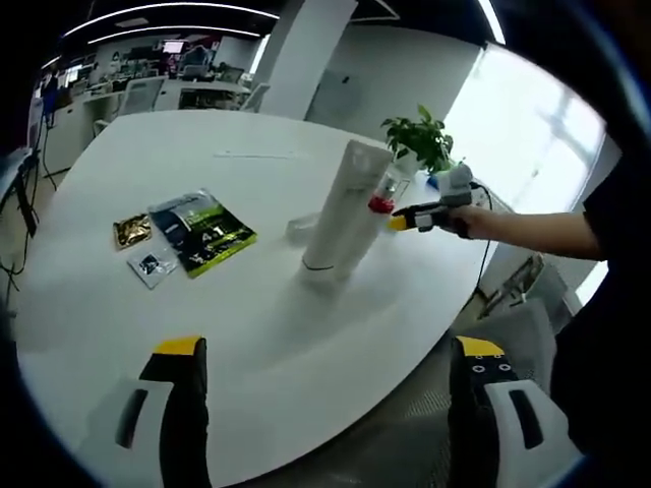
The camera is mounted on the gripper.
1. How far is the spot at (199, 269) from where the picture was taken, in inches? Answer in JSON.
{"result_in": 8.9}
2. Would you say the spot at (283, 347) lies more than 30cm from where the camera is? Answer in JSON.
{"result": false}
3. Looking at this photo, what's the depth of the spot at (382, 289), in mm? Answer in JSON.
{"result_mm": 327}
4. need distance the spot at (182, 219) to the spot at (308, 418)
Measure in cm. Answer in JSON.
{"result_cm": 30.4}
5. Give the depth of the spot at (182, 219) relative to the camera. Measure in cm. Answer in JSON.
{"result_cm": 26.4}
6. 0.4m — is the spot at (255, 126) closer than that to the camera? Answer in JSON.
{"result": false}
